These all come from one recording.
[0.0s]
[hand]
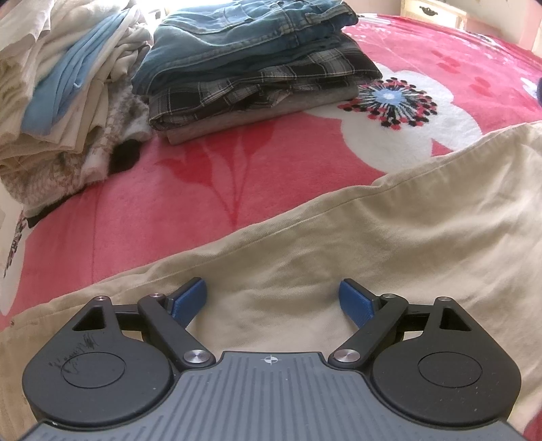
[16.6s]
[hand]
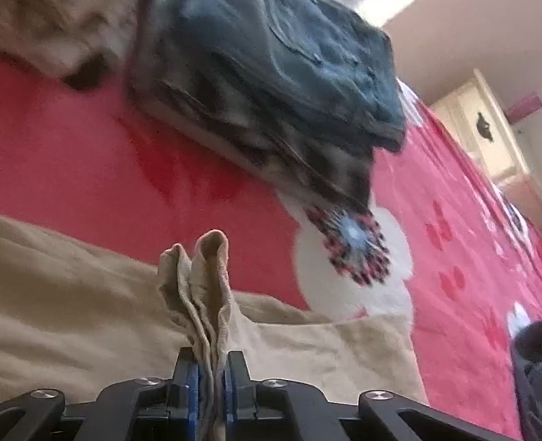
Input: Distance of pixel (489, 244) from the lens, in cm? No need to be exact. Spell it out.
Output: eighty-seven centimetres
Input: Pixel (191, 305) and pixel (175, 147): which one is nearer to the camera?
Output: pixel (191, 305)
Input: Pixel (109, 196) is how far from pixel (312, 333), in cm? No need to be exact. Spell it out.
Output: seventeen centimetres
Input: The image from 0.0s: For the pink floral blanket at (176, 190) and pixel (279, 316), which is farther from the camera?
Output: the pink floral blanket at (176, 190)
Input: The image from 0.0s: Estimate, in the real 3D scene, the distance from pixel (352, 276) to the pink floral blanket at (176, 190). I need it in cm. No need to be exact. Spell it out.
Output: sixteen centimetres
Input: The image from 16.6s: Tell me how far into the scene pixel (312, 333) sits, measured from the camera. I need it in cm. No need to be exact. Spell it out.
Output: thirty-three centimetres
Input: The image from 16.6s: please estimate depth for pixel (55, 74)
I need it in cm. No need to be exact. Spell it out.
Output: twenty-nine centimetres
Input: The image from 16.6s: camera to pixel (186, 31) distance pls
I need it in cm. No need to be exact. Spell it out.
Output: thirty-two centimetres
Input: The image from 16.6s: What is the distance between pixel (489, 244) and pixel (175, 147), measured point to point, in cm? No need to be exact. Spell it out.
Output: seventy-two centimetres
